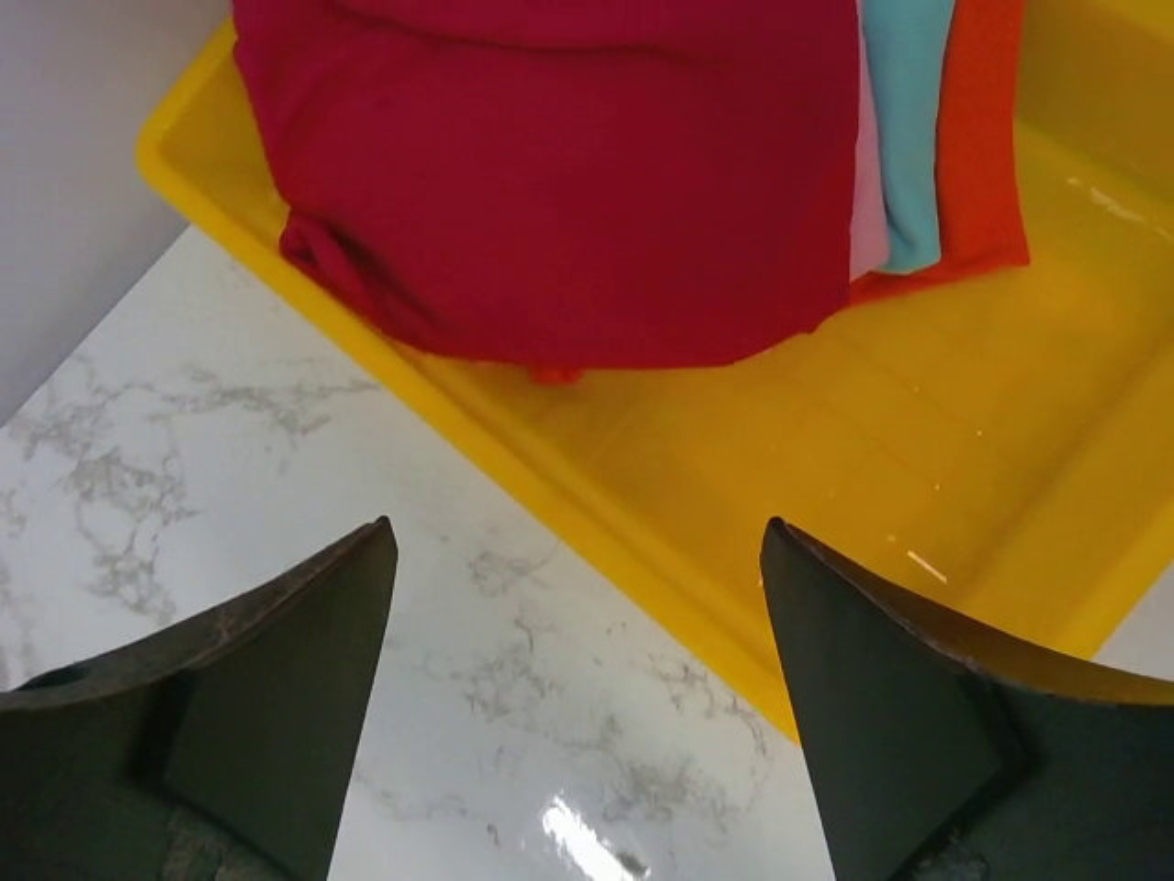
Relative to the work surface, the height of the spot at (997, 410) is 0.0cm.
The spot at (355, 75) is 7.2cm above the work surface.
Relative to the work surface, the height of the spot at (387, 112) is 7.1cm.
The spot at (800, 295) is 4.0cm above the work surface.
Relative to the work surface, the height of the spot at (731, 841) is 0.0cm.
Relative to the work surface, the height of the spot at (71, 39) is 8.5cm.
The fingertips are 14.0cm off the work surface.
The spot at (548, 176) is 7.0cm above the work surface.
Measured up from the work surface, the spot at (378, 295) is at 5.1cm.
